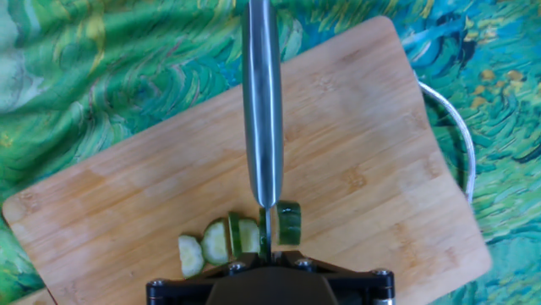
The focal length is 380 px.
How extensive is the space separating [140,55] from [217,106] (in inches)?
2.91

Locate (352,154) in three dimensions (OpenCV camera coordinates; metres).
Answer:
(0.065, -0.002, 0.311)

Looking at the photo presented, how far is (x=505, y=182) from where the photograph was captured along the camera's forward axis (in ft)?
1.109

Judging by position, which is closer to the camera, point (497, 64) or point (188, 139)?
point (188, 139)

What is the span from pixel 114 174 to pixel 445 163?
0.879 feet

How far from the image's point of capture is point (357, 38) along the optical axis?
11.91 inches

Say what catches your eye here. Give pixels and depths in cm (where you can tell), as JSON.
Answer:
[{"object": "wooden board", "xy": [355, 152], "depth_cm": 31.1}, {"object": "knife", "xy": [261, 110]}, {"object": "white cable", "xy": [467, 144]}]

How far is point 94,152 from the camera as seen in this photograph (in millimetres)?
309

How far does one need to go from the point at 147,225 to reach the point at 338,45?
0.208m

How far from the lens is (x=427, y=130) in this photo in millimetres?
314

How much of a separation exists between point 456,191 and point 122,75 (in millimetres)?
289

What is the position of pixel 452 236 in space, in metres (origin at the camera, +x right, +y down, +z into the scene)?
(0.152, 0.067, 0.325)

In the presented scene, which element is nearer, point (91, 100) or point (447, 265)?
point (91, 100)

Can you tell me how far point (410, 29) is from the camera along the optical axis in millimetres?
317

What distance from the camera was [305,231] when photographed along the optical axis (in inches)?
12.42

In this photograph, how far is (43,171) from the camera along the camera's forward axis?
1.005ft

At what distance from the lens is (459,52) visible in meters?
0.322
